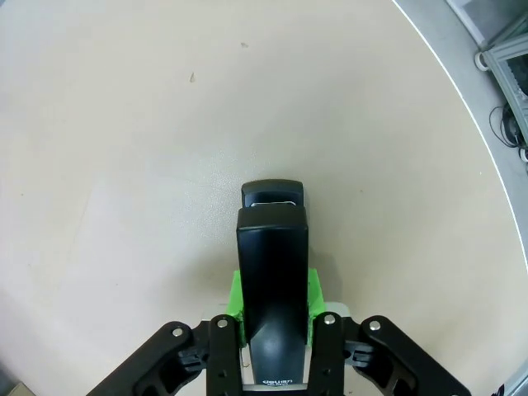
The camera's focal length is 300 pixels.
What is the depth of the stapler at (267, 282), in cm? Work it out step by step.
Physical span ≈ 2.6 cm
Edge pixels: (241, 283), (308, 281)
Span in pixels = √((308 − 241)² + (283 − 281)²) = 67 px
Distance from the camera = focal length × physical span / span in pixels = 300 × 2.6 / 67 = 11.6 cm
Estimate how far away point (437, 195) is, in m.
0.167
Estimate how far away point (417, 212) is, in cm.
16.8
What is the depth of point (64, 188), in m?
0.158
